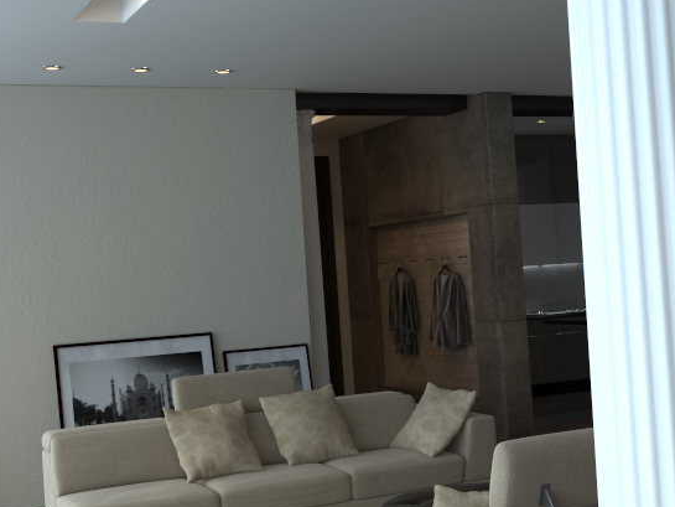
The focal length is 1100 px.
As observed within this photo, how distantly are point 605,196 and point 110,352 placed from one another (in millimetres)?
7092

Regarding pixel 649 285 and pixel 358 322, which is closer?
pixel 649 285

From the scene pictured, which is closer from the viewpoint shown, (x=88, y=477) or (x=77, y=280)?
(x=88, y=477)

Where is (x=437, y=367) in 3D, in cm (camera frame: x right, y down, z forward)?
(97, 110, 1060)

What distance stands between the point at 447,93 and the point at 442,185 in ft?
3.43

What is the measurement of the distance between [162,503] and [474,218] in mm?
4704

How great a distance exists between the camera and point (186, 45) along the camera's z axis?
6.84 meters

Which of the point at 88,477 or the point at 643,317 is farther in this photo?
the point at 88,477

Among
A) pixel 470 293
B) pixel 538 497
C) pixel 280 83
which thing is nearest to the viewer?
pixel 538 497

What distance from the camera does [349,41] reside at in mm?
7045

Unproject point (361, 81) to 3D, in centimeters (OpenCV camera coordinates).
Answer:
(18, -134, 853)

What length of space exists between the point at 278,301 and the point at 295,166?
1073 millimetres

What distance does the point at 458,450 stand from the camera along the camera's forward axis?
22.1ft

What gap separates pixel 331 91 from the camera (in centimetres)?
890

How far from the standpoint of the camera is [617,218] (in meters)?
1.13

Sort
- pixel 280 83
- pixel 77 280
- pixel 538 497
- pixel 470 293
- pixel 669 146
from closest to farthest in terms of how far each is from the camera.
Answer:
pixel 669 146, pixel 538 497, pixel 77 280, pixel 280 83, pixel 470 293

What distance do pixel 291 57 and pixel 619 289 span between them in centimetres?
649

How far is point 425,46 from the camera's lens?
736 cm

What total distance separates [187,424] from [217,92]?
2.99 m

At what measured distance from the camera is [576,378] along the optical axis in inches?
493

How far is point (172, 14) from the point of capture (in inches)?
238

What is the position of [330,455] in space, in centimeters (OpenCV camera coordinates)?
(-5, 122, 667)

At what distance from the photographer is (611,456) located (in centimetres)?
115
